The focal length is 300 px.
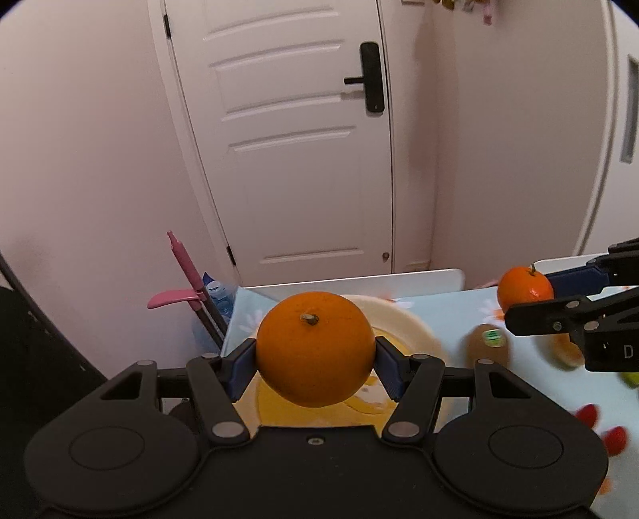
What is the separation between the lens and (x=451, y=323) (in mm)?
312

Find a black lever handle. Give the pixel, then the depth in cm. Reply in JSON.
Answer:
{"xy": [373, 78], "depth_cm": 86.9}

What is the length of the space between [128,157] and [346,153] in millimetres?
778

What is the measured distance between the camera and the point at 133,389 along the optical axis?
0.078 metres

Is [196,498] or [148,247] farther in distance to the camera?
[148,247]

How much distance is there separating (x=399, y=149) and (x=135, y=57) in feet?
3.406

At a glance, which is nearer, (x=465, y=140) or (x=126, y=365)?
(x=126, y=365)

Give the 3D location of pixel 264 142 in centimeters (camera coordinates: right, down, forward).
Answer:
(-20.0, -50.9, 104.9)

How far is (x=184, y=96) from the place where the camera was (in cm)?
90.8

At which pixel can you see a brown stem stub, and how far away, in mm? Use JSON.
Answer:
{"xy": [311, 319], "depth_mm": 129}

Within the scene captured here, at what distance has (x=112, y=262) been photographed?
25.84 inches

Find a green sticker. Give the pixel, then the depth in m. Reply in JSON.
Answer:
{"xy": [490, 341], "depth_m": 0.246}

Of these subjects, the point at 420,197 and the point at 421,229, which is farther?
the point at 421,229

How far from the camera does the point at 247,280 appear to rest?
1493mm

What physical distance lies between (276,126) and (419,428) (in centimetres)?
113.4

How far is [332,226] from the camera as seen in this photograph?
1289mm

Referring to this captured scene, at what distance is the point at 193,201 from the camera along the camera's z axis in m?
1.149

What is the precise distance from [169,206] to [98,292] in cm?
48.0

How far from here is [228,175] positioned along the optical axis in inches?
44.62

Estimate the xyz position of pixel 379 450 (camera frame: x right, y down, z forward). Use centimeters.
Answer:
(1.3, 3.6, 5.3)

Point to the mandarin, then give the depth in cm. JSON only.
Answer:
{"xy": [524, 288], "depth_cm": 14.2}
